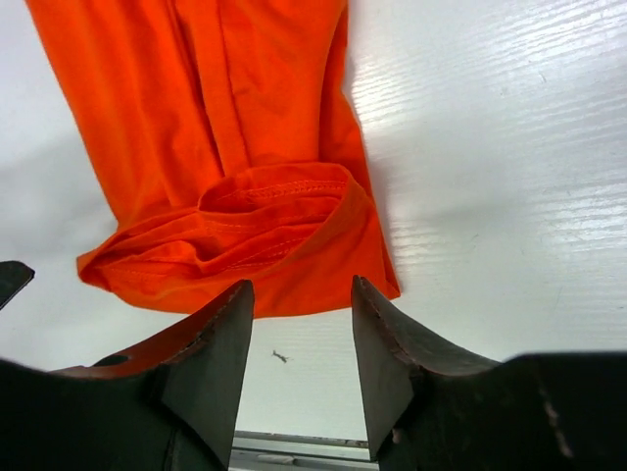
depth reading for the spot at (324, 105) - 20.5 cm.
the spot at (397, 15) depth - 18.9 cm.
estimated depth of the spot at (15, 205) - 33.2 cm.
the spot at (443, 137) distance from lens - 19.8 cm.
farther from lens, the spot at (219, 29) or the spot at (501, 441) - The spot at (219, 29).
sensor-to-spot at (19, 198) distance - 32.8 cm.
